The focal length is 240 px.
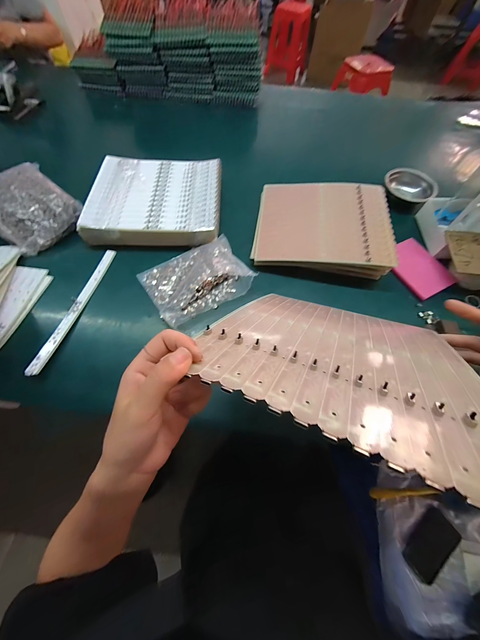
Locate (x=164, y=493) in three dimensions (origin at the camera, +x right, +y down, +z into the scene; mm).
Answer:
(-246, 565, 765)

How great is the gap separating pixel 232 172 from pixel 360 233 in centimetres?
84.2

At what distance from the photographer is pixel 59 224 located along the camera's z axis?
0.52 m

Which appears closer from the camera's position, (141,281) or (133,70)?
(141,281)

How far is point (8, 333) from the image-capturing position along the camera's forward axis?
43.5 cm

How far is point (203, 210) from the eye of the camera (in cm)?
53.0

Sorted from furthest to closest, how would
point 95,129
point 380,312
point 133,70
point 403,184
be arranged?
point 95,129, point 133,70, point 403,184, point 380,312

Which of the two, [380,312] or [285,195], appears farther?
[285,195]

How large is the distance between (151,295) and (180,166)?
15.16 inches

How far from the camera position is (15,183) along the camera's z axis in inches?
20.47

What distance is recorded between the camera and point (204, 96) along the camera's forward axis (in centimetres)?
86.8

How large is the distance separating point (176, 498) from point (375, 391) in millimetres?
854

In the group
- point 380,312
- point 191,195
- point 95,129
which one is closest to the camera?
point 380,312

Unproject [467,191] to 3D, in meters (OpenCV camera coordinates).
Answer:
(0.528, -0.299, 0.546)

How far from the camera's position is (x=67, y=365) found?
1.398ft

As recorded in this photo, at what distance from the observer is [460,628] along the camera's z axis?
0.53 metres

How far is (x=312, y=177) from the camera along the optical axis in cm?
138.8

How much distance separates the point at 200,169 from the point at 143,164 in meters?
0.15

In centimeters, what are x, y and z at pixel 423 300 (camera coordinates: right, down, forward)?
(39.0, -4.2, 50.0)

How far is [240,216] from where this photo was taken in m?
1.28

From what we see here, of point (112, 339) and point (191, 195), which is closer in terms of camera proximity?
point (112, 339)

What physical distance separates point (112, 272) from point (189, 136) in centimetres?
80.7

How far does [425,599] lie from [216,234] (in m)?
0.97
